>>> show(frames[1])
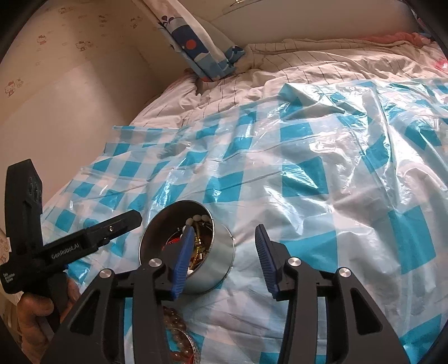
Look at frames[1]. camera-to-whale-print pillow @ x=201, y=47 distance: 619 millimeters
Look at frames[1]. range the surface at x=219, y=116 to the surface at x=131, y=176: 302 millimeters
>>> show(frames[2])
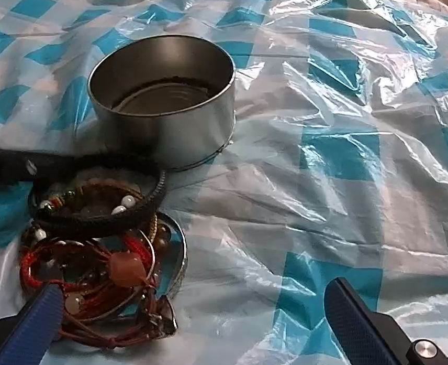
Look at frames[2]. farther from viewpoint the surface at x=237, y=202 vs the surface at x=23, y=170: the surface at x=237, y=202
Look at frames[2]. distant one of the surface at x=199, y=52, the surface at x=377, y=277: the surface at x=199, y=52
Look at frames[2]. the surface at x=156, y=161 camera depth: 200 millimeters
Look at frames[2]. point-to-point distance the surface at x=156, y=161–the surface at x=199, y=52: 94 millimeters
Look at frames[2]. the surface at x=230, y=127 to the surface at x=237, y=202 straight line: 59 millimeters
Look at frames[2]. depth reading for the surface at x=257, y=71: 275 millimeters
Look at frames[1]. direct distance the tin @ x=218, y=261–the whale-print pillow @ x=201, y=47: 886 millimeters
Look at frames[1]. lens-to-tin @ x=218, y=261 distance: 150 millimeters
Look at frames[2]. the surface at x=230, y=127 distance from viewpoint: 221 millimeters
